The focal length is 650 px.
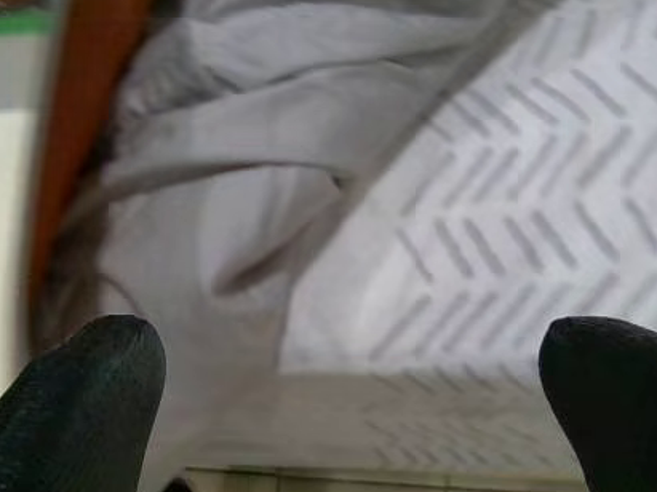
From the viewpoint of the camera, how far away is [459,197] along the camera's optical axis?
315mm

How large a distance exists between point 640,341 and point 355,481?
0.661 m

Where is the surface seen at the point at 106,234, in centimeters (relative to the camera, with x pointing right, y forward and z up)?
(-9.9, 28.5, 0.5)

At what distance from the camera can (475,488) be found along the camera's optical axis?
0.676 m

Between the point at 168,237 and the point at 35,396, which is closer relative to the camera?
the point at 35,396

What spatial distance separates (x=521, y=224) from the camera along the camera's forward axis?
1.006ft

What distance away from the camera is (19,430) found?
6.4cm

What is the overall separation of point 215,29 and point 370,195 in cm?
10.4

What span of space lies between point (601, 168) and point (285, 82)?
0.153 metres

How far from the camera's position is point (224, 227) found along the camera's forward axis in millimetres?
275

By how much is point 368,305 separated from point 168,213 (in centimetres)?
10.2

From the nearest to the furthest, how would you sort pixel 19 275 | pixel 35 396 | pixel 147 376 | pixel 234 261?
pixel 35 396 → pixel 147 376 → pixel 19 275 → pixel 234 261

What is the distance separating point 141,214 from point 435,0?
6.34 inches

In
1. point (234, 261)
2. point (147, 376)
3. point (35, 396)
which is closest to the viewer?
point (35, 396)

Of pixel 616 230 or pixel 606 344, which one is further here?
pixel 616 230

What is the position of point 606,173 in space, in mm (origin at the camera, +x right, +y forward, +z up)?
(130, 308, 34)

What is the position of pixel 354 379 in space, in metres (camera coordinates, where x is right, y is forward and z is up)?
(0.012, 0.316, -0.066)

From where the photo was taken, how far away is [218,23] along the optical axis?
293 millimetres

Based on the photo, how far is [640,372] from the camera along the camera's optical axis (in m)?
0.078

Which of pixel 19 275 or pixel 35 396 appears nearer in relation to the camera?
pixel 35 396

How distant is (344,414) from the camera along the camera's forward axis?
0.360m

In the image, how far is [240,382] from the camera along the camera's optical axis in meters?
0.301

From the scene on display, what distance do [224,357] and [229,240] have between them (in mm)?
53
